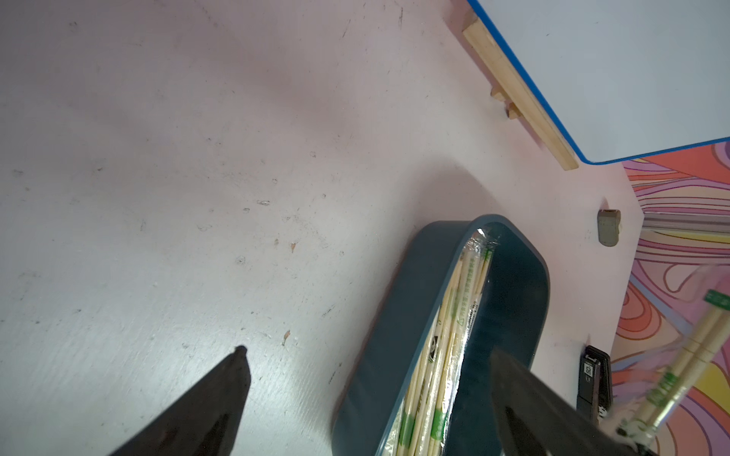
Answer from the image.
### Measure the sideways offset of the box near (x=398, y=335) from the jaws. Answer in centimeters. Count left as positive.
-2.4

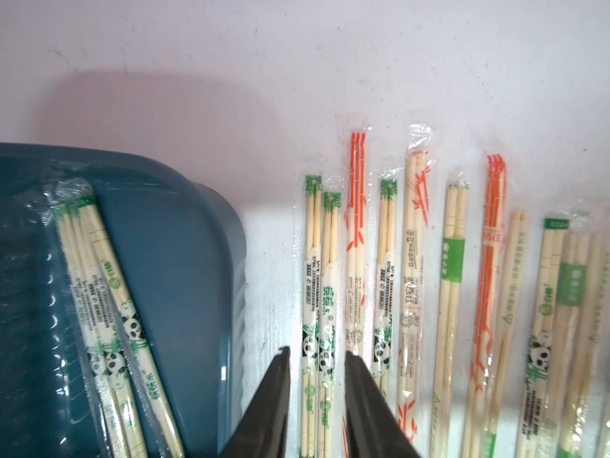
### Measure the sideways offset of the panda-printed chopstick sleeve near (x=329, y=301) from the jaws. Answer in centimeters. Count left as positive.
-1.1

